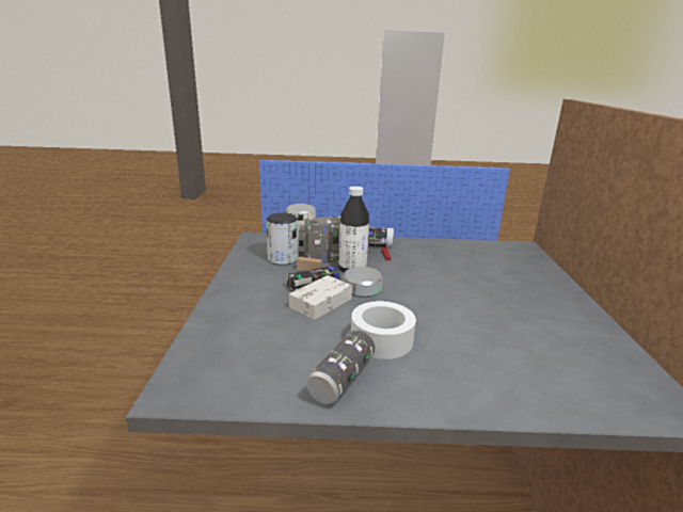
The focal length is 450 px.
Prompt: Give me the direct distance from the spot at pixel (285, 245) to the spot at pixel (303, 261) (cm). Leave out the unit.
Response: 6

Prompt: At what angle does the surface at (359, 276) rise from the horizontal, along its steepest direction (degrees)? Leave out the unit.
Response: 2

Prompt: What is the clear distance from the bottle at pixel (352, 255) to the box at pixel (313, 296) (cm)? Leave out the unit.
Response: 9

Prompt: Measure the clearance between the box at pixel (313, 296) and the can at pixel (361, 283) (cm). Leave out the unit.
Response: 1

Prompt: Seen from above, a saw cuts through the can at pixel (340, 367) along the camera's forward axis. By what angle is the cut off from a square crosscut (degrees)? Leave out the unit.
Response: 62

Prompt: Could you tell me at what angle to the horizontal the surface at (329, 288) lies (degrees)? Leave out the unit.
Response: 0

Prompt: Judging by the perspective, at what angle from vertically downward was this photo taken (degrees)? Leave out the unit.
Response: 67

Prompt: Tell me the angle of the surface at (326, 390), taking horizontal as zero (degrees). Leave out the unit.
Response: 90

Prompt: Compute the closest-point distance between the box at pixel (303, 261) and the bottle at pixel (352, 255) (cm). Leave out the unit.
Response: 4

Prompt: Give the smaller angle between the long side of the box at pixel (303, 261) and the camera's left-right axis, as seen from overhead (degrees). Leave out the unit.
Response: 15

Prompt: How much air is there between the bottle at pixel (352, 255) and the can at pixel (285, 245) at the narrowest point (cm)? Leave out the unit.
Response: 11

